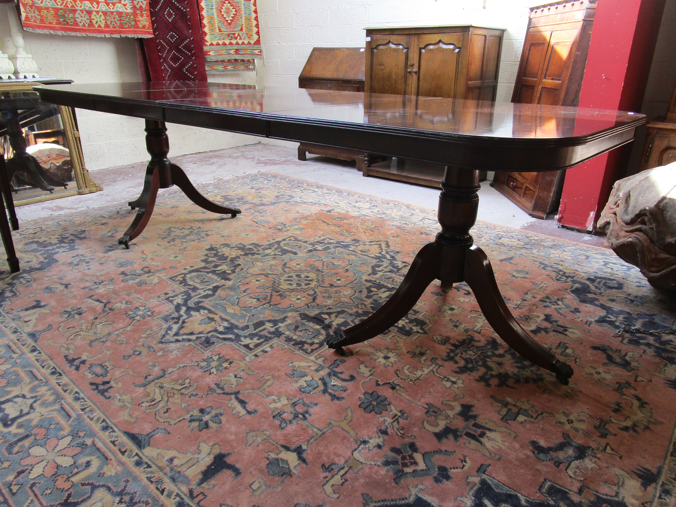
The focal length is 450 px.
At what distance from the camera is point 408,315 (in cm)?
175

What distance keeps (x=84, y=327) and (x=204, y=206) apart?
1.27 metres

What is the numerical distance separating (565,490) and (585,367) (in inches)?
21.8

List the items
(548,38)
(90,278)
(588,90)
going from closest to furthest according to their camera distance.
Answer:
1. (90,278)
2. (588,90)
3. (548,38)

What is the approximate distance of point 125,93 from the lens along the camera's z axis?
2098 mm

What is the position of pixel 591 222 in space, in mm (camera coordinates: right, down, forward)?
(1509, -186, 2662)

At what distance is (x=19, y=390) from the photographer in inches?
52.4

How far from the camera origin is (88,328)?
1635mm

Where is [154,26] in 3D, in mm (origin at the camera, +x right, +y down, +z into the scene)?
(-1706, -2105, 4156)

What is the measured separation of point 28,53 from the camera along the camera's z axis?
132 inches

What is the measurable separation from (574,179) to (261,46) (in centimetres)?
406

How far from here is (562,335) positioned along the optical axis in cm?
163

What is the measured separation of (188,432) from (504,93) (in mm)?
3524

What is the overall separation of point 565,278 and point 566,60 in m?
1.58

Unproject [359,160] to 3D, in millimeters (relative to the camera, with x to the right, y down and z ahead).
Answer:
(194, -839, 4062)

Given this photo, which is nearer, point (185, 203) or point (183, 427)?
point (183, 427)

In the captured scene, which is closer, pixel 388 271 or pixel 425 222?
pixel 388 271

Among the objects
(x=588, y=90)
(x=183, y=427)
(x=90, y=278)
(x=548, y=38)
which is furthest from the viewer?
(x=548, y=38)

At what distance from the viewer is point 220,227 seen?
105 inches

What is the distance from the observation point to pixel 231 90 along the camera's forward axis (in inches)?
89.1

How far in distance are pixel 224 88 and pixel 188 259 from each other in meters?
0.96

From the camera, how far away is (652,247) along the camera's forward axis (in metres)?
1.80

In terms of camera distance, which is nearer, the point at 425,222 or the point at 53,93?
the point at 53,93
